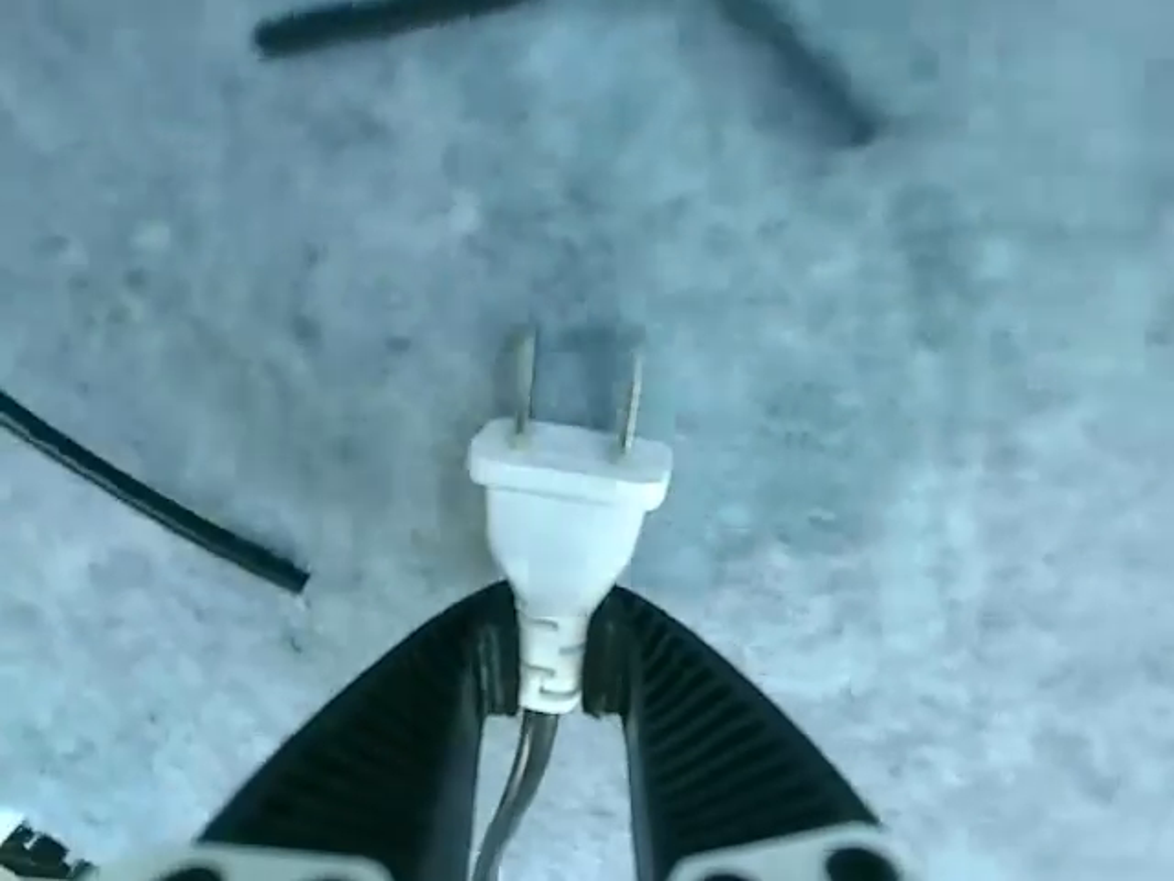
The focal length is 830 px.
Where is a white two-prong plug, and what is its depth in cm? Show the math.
Position in the image: (573, 490)
Edge pixels: (486, 493), (632, 553)
Size in the image = √((632 - 486)² + (553 - 493)²) = 158 px
Actual size ≈ 2.0 cm
Distance = focal length × actual size / size in the image = 830 × 2.0 / 158 = 10.5 cm
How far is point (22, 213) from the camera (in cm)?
10.9
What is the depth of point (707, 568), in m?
0.118
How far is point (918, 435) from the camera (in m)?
0.100
